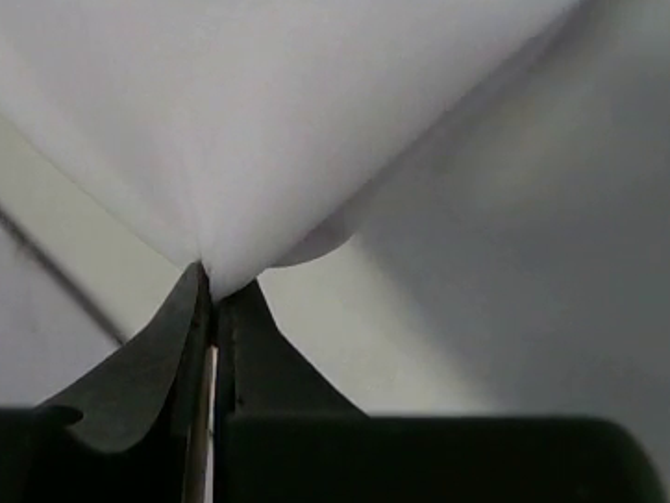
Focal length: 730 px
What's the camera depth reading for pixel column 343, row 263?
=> 0.197 m
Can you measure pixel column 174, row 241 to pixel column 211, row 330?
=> 0.027 m
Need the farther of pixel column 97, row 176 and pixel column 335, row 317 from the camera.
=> pixel column 335, row 317
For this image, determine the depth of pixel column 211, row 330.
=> 0.109 m
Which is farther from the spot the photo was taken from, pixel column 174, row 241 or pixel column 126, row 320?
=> pixel column 126, row 320
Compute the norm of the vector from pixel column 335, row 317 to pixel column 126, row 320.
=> 0.142 m
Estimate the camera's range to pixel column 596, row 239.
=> 0.144 m
